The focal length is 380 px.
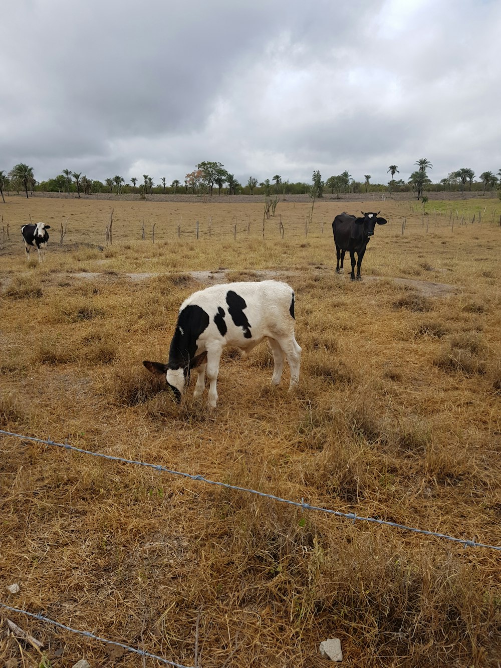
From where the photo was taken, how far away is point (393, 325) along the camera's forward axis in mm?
7566

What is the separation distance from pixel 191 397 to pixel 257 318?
1.24m

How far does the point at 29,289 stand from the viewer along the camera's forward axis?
9094 millimetres

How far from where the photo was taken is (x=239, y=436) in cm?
402

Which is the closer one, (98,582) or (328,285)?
(98,582)

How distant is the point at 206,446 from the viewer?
3.88 m

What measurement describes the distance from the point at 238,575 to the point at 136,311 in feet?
20.9

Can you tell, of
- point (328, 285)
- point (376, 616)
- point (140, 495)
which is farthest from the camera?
point (328, 285)

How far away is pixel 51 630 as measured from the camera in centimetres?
212

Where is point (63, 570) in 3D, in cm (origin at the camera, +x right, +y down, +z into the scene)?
(-122, 154, 248)

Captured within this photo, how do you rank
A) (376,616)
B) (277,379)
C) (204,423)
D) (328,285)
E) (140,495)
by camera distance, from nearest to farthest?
(376,616) < (140,495) < (204,423) < (277,379) < (328,285)

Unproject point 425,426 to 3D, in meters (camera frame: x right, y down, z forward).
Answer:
(1.80, 0.96, 3.93)

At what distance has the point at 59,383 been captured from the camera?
514 centimetres

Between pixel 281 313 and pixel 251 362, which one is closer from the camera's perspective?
pixel 281 313

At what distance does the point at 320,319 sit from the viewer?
757cm

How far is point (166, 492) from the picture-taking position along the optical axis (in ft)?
10.4

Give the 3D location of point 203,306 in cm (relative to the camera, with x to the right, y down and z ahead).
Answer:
(-56, -33, 454)

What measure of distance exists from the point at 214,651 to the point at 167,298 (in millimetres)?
7281

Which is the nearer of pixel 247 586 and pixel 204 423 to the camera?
pixel 247 586

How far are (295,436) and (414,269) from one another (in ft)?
34.0

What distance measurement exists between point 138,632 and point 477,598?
1861mm

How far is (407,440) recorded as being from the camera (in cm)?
378

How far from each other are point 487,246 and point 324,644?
72.8 feet
